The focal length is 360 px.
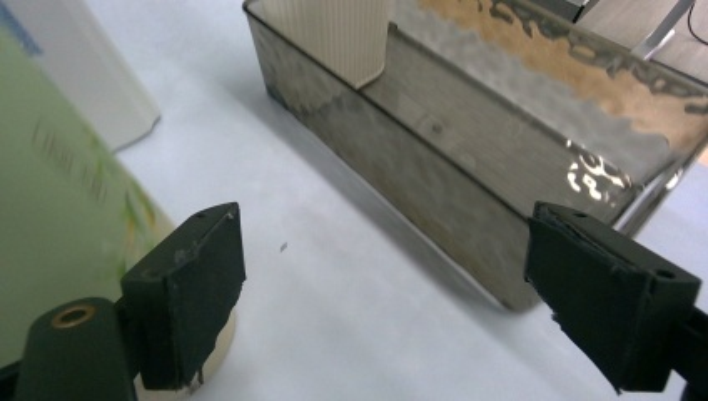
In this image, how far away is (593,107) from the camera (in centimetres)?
25.5

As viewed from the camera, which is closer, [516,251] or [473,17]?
[516,251]

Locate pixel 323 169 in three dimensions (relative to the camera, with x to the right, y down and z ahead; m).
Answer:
(-0.022, -0.022, 0.266)

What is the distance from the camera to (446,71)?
32.3 cm

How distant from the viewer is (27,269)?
0.077 meters

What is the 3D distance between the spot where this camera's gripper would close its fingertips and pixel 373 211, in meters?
0.136

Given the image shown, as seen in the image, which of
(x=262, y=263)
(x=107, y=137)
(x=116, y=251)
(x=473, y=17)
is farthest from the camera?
(x=473, y=17)

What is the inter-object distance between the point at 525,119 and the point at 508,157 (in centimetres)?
4.5

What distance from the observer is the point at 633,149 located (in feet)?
0.821

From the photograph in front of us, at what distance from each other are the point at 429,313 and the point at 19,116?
199mm

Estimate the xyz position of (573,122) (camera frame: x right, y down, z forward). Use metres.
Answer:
(0.167, -0.058, 0.273)

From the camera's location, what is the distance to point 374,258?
0.231m

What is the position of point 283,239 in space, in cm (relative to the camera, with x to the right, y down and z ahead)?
(-4.6, 2.6, 23.7)

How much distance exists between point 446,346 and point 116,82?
26.7 cm

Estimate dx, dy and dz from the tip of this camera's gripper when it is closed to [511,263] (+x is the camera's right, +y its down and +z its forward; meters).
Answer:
(0.069, 0.025, 0.066)

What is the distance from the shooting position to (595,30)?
140.8 centimetres

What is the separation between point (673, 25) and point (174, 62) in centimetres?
165.2

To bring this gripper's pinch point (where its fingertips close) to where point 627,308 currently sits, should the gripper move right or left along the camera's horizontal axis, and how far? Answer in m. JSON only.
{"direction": "right", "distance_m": 0.042}

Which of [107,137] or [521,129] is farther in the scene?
[521,129]

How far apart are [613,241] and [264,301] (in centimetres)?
18.4

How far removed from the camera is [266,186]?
25.8cm

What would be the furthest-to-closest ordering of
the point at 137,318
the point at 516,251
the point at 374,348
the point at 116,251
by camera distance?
1. the point at 374,348
2. the point at 516,251
3. the point at 116,251
4. the point at 137,318

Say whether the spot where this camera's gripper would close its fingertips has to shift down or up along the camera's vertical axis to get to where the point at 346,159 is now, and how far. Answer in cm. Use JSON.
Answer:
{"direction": "up", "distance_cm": 3.5}

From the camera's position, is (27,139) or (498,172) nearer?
(27,139)

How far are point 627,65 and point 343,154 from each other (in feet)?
0.621

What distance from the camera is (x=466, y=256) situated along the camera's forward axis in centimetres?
20.9

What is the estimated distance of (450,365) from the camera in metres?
0.199
